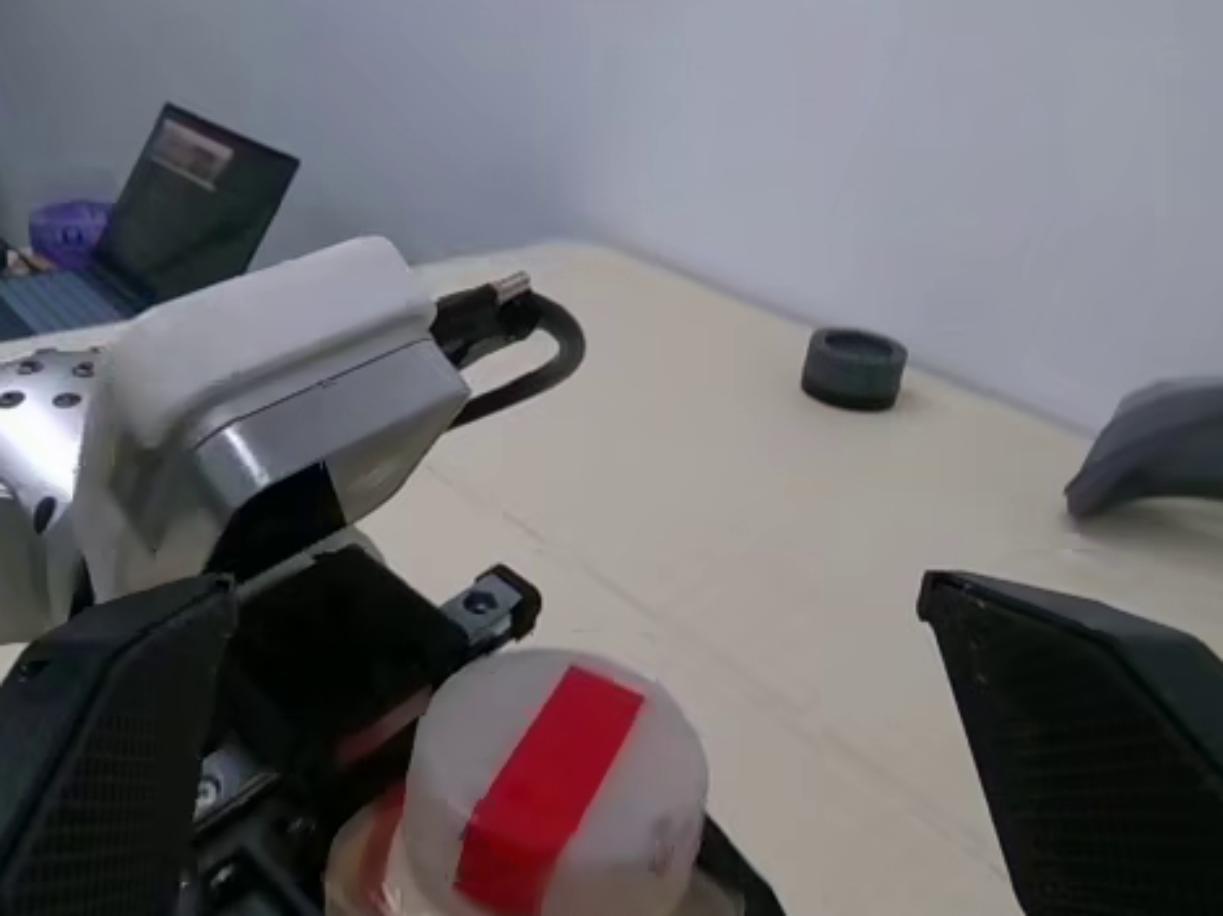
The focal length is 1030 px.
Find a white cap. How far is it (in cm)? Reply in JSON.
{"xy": [555, 805], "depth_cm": 12.5}
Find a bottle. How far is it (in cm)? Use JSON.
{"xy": [526, 860], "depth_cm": 12.2}
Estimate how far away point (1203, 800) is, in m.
0.06
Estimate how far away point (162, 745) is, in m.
0.08
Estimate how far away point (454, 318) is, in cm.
15.3
